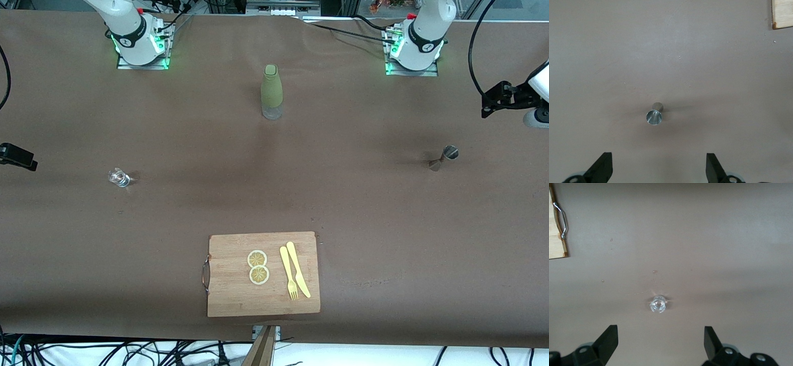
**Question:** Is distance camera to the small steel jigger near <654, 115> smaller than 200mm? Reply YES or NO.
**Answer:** NO.

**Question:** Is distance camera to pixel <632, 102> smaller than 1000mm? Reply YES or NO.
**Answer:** YES.

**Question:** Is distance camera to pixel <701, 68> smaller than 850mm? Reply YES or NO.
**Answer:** YES.

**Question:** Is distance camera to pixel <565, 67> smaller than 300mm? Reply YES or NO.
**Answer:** NO.

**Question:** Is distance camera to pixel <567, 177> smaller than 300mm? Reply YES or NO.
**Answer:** NO.

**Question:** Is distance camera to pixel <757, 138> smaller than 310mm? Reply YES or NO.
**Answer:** NO.

